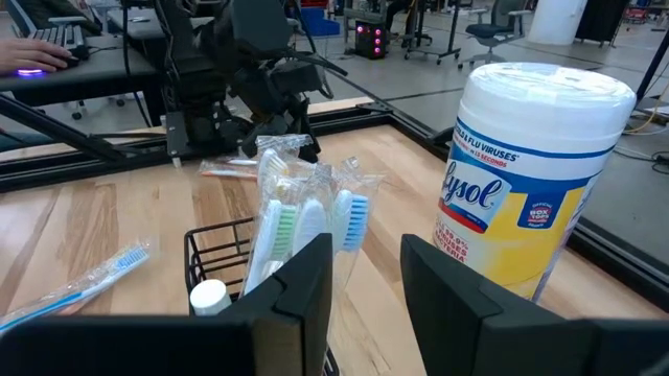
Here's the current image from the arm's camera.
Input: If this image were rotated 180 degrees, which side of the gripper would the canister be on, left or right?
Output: left
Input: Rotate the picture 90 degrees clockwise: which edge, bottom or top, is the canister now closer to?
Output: bottom
